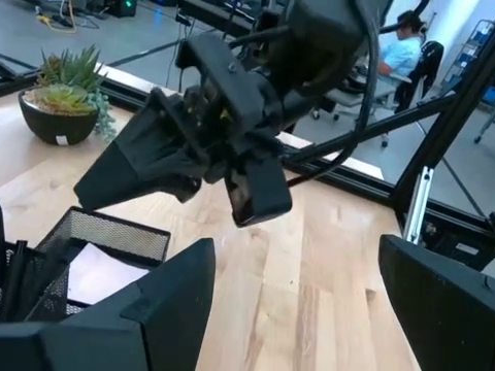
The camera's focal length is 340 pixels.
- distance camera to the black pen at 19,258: 21.0 cm
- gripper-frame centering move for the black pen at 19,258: left 16.6 cm and down 5.8 cm
